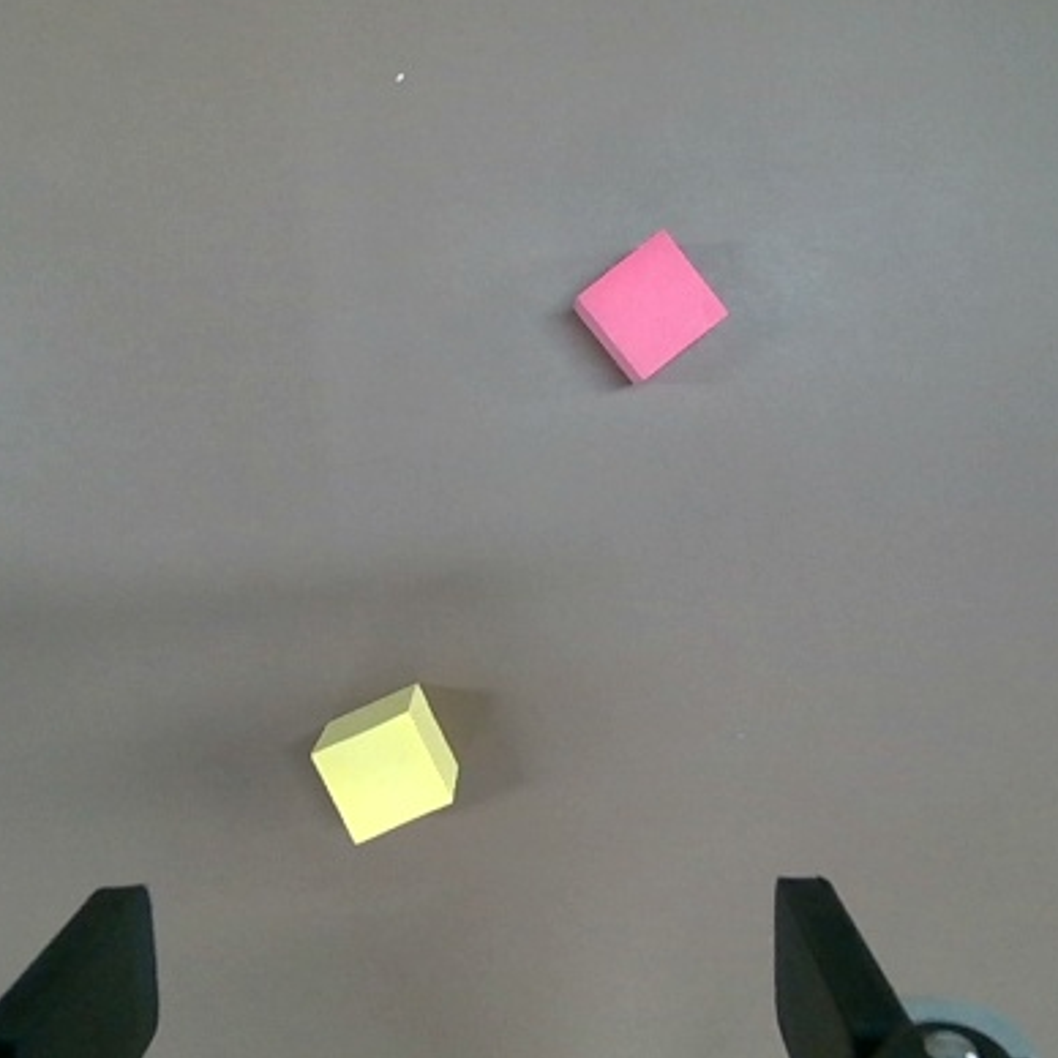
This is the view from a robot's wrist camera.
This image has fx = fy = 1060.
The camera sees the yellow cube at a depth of 598 millimetres.
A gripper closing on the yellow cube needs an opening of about 71 millimetres.
